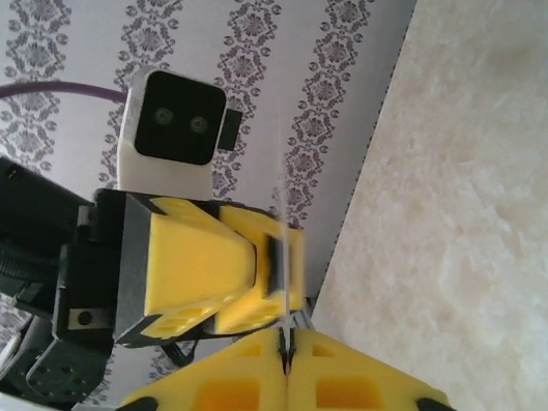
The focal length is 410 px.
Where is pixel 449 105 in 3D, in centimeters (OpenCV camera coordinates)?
(19.2, -11.0, 43.6)

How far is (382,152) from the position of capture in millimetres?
559

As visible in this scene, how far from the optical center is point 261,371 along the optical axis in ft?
0.237

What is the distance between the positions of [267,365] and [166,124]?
151 millimetres

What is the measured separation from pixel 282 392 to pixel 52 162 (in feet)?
2.037

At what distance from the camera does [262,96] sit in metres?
0.616

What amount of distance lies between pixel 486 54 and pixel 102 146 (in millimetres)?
507

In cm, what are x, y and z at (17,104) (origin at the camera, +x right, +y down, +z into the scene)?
(-34.9, -13.8, 55.7)

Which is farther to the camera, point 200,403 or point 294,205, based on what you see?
point 294,205

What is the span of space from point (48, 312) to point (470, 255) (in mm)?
338

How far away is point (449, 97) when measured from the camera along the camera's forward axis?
0.439 meters

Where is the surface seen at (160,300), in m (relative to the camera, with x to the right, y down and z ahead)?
(-0.035, 0.030, 0.128)

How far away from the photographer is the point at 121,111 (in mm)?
584

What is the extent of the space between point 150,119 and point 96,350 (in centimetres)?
15.9

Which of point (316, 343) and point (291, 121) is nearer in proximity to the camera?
point (316, 343)

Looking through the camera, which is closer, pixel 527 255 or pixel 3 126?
pixel 527 255

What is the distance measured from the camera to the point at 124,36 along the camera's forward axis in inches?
21.81

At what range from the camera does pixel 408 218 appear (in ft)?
1.543

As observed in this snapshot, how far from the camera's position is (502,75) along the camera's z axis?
0.367m

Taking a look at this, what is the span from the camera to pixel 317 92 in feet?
2.065

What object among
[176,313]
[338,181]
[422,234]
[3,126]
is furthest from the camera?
[338,181]

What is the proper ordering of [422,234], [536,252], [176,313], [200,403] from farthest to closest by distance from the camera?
1. [422,234]
2. [536,252]
3. [176,313]
4. [200,403]
